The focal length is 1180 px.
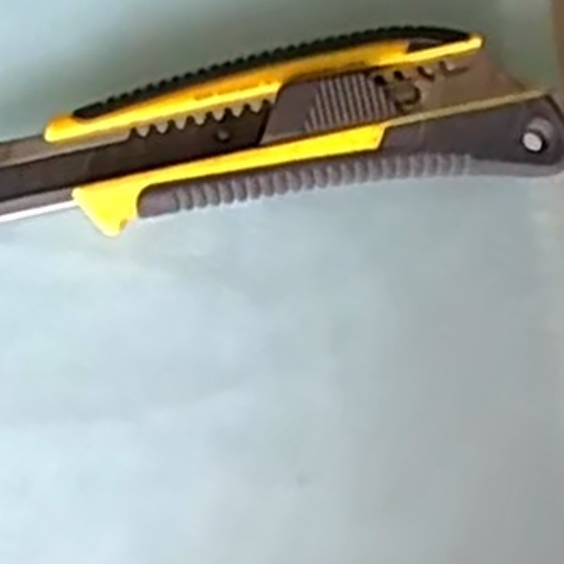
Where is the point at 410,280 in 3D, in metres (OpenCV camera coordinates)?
(0.034, -0.001, 0.321)

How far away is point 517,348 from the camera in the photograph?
319mm

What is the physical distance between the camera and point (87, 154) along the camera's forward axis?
0.300 metres

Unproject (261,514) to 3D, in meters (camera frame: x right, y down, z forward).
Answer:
(-0.005, 0.059, 0.313)

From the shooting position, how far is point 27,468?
0.311 m

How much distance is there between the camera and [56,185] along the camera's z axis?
0.300 meters

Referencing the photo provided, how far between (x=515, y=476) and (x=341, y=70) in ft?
0.372

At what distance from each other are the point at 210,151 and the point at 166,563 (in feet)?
0.346

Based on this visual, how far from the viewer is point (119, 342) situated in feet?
1.041

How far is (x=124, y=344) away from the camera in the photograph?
0.318m

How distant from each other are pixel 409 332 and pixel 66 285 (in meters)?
0.093

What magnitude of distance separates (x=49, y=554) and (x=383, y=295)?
0.109 meters

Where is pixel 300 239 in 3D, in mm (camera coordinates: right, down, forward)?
(5, -12, 321)

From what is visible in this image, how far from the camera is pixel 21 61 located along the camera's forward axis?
325 mm

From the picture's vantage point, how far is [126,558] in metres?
0.310

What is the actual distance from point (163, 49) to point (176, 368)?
88mm

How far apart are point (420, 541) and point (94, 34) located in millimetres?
161

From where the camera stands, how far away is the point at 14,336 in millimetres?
316
